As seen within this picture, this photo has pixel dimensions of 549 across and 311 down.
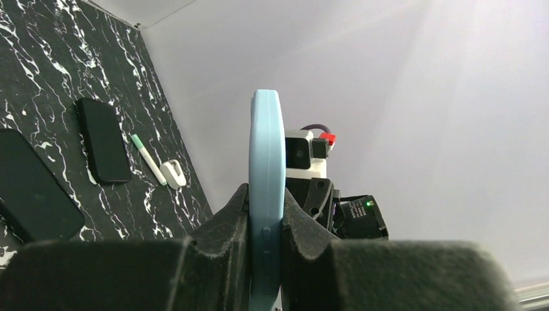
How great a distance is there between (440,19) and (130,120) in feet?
2.45

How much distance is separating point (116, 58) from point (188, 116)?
0.795 feet

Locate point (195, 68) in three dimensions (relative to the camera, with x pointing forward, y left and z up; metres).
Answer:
(0.787, 0.208, 0.253)

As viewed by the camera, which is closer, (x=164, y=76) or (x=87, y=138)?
(x=87, y=138)

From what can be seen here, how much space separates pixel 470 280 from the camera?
31mm

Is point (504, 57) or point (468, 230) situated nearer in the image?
point (504, 57)

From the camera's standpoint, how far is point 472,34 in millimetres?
652

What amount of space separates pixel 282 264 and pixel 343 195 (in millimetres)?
690

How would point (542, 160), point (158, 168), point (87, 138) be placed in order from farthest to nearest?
point (542, 160) > point (158, 168) > point (87, 138)

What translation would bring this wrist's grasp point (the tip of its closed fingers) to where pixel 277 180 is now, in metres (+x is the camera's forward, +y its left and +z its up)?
(-0.052, -0.005, 0.010)

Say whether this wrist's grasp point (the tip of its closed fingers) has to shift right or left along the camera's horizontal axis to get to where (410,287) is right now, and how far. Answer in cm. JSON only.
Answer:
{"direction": "right", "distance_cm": 1.8}

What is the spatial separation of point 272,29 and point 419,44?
0.37m

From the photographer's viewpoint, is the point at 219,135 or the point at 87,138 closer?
the point at 87,138

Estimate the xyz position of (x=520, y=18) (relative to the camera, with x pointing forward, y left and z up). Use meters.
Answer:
(0.630, -0.570, 0.317)

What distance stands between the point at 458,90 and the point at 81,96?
807 mm

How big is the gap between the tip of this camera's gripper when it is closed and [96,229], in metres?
0.37

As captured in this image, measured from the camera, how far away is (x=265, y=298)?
0.346ft

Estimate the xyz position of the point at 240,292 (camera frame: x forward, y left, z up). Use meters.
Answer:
(0.078, 0.008, -0.038)

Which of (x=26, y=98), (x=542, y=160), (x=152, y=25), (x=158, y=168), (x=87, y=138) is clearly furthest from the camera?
(x=152, y=25)

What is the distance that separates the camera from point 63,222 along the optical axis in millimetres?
354

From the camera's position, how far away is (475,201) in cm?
69.9

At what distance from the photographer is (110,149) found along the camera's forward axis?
48.1 cm

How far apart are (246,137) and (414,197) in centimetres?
47.1

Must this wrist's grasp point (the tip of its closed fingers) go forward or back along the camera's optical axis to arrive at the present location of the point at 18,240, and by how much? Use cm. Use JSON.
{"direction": "forward", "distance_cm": 16.0}

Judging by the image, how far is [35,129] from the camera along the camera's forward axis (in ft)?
1.23

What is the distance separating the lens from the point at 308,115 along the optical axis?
74.7 centimetres

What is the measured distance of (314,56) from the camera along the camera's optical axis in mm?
726
